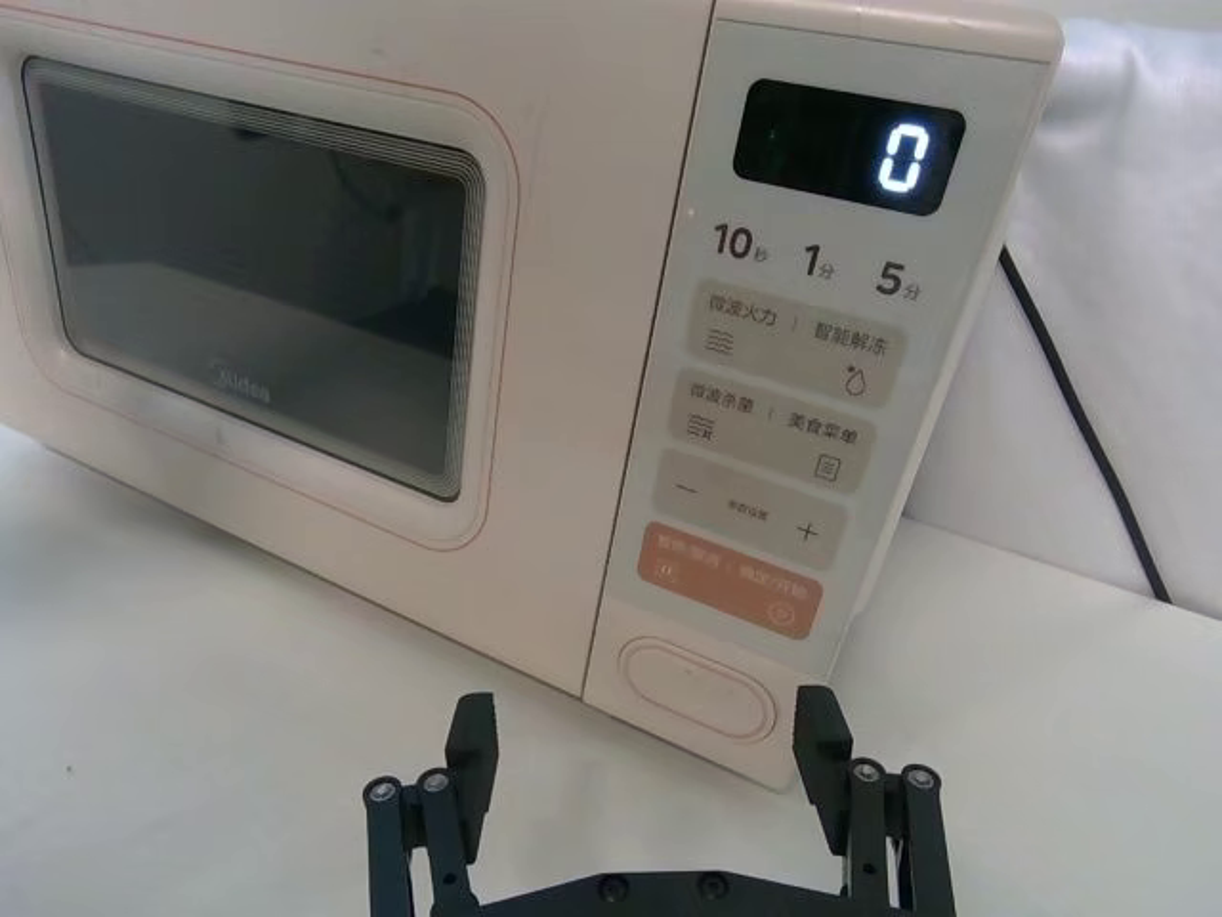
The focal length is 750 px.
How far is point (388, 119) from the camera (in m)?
0.24
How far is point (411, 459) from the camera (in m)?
0.29
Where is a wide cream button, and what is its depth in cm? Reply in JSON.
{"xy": [686, 690], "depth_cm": 26.3}
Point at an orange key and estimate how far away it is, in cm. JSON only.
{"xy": [736, 591], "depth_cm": 24.0}
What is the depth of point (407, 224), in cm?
25.0
